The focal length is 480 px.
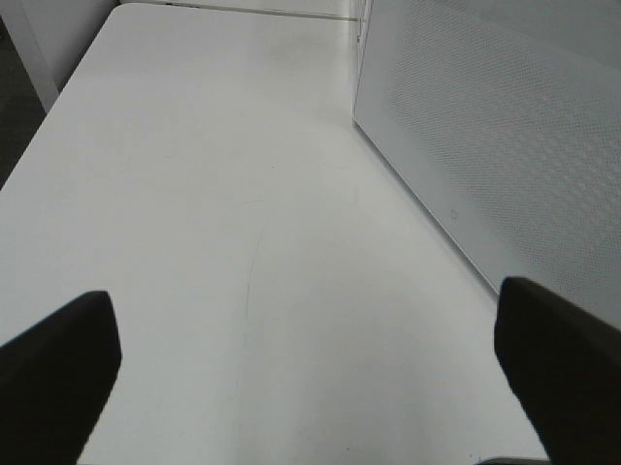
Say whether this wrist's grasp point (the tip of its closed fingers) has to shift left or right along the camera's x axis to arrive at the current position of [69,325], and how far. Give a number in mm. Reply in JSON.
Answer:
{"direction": "left", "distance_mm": 49}

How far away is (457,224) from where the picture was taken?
44.3 centimetres

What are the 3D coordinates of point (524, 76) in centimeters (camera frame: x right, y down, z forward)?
(14.3, -9.0, 32.0)

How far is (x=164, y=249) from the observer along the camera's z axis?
434 mm

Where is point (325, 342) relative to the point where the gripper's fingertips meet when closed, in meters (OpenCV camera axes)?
(0.014, 0.074, 0.264)

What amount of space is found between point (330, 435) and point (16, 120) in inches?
66.92

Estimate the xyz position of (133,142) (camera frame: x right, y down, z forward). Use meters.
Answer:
(-0.190, -0.074, 0.522)

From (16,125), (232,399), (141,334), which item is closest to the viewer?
(232,399)

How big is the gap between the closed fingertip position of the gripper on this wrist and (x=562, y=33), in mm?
260

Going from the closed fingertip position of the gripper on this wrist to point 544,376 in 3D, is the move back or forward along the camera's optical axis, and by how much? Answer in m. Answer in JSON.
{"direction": "back", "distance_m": 0.019}

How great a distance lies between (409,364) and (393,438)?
0.188 ft

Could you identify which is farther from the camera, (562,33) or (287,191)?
(287,191)

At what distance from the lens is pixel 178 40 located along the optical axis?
2.162 feet

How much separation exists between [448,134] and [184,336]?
0.901 feet

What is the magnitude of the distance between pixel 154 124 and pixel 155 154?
0.164ft

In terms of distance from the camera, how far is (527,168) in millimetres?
341

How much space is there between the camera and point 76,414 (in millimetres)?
101

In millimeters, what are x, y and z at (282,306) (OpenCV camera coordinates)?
(-22, 81, 403)

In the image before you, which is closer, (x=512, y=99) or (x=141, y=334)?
(x=512, y=99)

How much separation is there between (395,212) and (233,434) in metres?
0.251

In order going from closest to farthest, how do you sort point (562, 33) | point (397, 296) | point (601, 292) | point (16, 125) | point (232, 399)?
point (562, 33) → point (601, 292) → point (232, 399) → point (397, 296) → point (16, 125)

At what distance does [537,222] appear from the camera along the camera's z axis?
1.142 feet

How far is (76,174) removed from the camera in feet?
1.598

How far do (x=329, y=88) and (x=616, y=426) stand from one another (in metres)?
0.560

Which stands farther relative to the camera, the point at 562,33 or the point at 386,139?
the point at 386,139

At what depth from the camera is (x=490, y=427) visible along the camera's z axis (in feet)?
1.149

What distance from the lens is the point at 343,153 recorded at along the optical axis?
1.737ft
